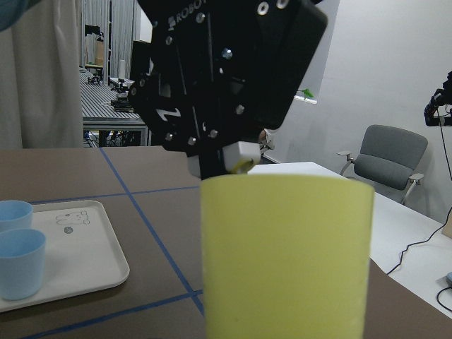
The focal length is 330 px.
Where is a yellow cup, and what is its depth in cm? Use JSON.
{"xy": [286, 255], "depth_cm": 11.6}
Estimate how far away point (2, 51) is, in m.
1.377
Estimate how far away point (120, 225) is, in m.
0.713
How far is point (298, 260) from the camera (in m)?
0.116
